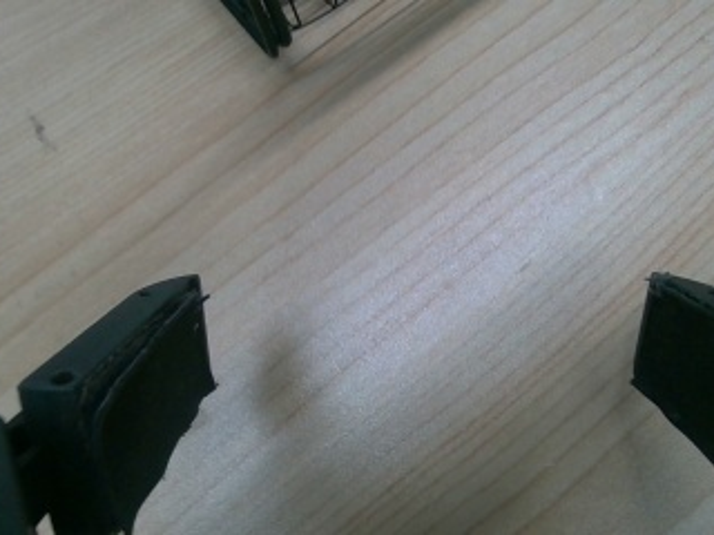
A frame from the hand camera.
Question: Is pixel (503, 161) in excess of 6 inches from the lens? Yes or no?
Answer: No

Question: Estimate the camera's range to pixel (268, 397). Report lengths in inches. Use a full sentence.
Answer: In camera coordinates, pixel (268, 397) has a depth of 4.6 inches.

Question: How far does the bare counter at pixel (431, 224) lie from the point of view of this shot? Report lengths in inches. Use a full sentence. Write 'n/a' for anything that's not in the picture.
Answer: In camera coordinates, the bare counter at pixel (431, 224) has a depth of 4.8 inches.

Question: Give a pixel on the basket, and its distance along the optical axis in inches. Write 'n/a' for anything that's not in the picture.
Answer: (268, 23), 4.9 inches

